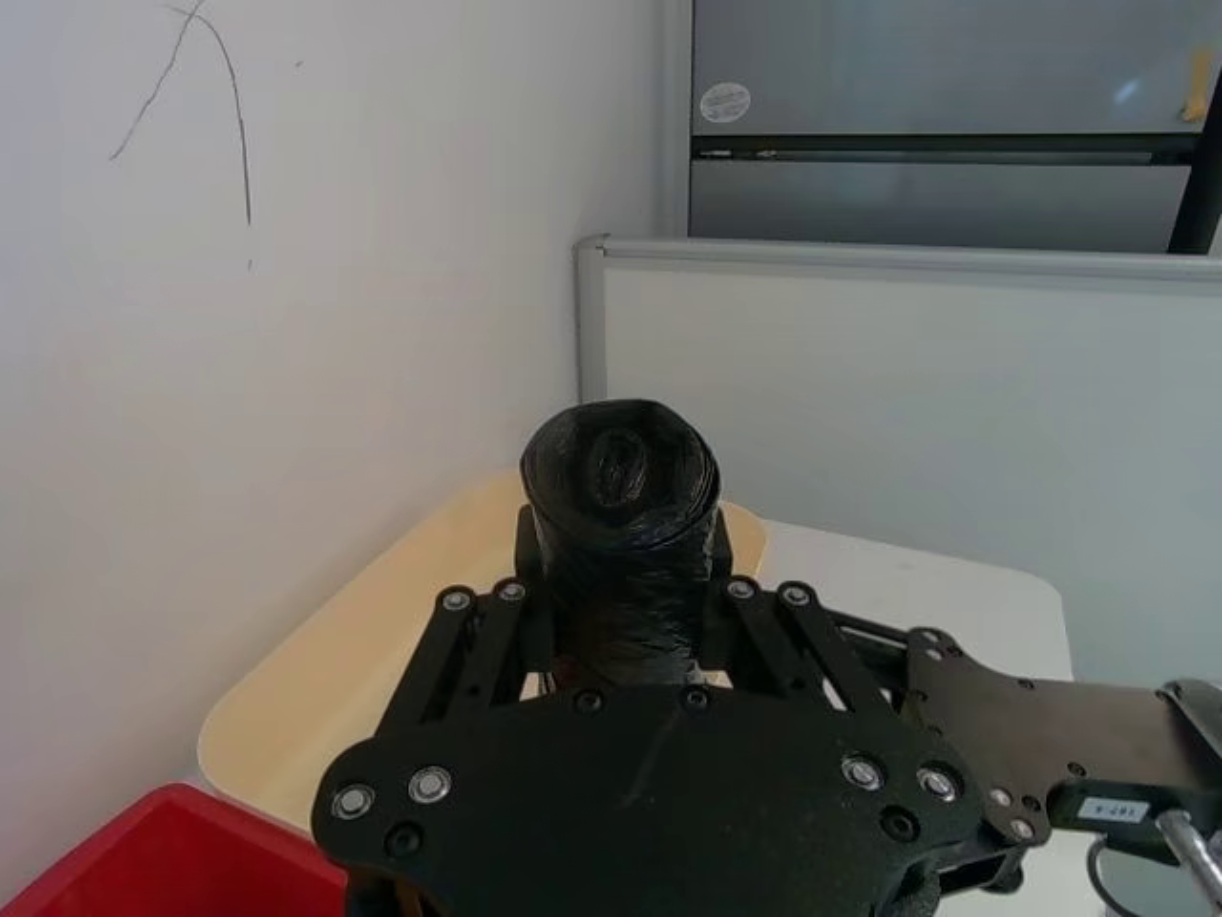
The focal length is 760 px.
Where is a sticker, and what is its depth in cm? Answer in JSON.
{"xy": [728, 100], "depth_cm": 93.0}
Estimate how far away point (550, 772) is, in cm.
10.2
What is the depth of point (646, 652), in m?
0.158
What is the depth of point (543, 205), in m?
0.745
